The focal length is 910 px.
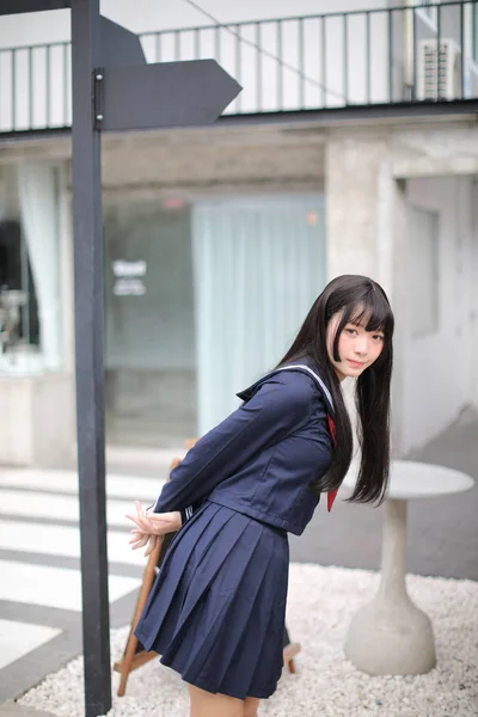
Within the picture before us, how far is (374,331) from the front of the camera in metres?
2.14

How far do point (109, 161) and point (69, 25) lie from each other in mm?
6272

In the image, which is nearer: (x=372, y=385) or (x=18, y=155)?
(x=372, y=385)

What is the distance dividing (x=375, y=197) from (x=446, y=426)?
3706 millimetres

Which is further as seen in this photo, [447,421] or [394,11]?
[447,421]

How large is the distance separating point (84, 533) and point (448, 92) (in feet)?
18.5

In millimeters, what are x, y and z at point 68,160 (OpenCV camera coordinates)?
(-1660, -1928, 8844)

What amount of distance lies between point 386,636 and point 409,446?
4948mm

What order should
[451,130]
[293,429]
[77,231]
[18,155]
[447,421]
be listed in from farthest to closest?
[447,421], [18,155], [451,130], [77,231], [293,429]

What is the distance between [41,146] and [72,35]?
545 cm

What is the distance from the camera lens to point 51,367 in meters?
8.70

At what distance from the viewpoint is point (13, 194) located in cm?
860

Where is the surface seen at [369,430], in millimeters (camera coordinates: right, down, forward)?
(330, 182, 2285)

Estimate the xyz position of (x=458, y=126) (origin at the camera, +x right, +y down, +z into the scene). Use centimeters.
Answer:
(168, -178, 695)

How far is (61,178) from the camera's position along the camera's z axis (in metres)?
8.88

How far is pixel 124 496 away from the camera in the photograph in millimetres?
6168

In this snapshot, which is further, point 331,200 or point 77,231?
point 331,200

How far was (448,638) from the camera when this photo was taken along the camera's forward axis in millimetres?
4117

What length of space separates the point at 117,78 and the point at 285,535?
1.67 m

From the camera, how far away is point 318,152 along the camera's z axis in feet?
27.4

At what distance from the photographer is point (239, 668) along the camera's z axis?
216 cm

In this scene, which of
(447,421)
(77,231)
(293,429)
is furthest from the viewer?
(447,421)

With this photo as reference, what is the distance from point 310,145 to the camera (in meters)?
8.24
